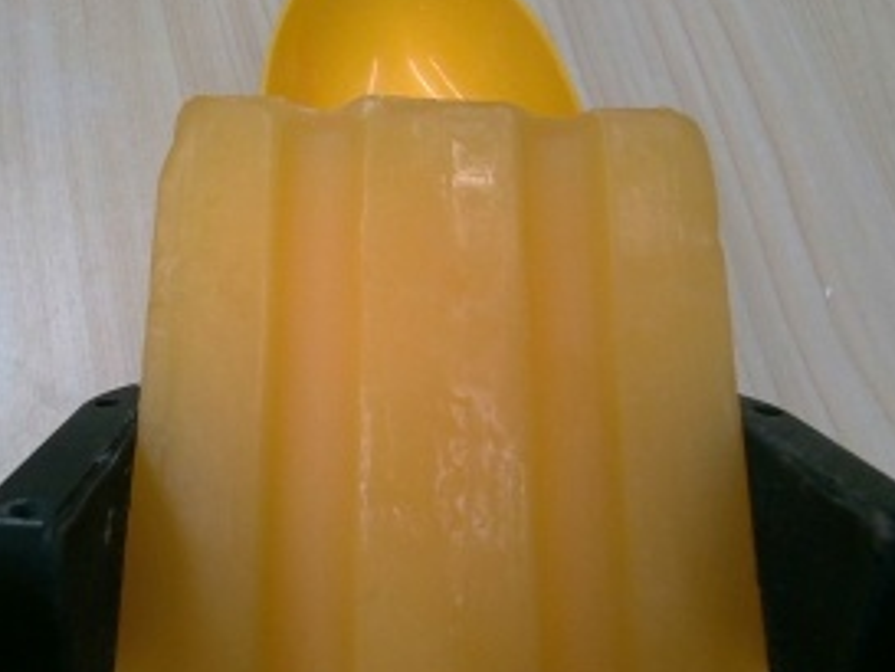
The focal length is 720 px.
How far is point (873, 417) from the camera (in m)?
0.212
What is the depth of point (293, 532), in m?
0.075
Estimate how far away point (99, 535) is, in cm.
7.0
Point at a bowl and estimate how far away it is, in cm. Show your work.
Position in the image: (414, 40)
Edges: (274, 37), (556, 48)
Span in the image = sqrt((556 - 274)^2 + (48 - 37)^2) = 282 px
Real span ≈ 7.2 cm
Depth = focal length * real span / span in the image = 720 * 7.2 / 282 = 18.4 cm
